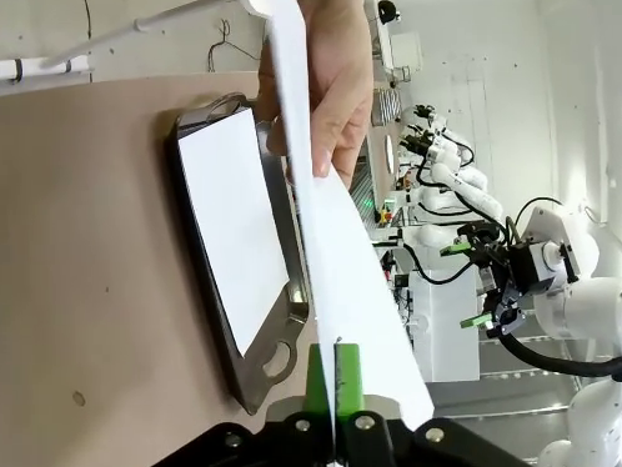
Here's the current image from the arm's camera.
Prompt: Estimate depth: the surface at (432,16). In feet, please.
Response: Roughly 13.4 feet

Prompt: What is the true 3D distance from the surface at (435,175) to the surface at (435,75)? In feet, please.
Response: Roughly 8.5 feet

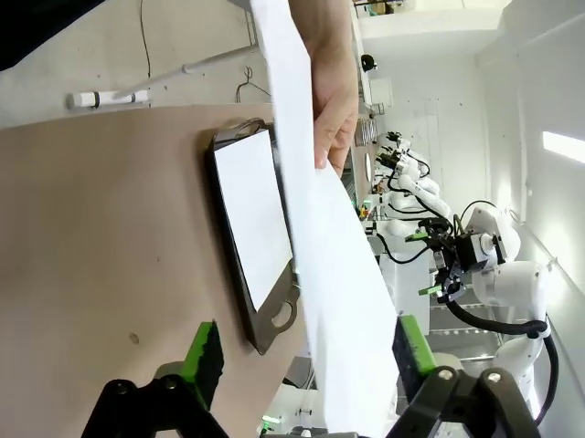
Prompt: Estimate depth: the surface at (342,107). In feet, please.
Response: Roughly 0.9 feet

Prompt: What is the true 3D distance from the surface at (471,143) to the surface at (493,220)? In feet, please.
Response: Roughly 14.2 feet

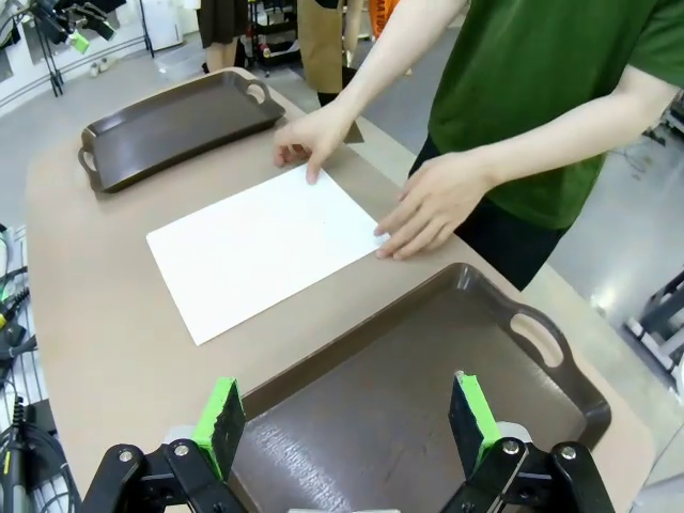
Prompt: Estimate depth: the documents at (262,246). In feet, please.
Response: Roughly 1.7 feet

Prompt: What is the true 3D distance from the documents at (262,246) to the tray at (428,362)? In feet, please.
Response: Roughly 0.9 feet

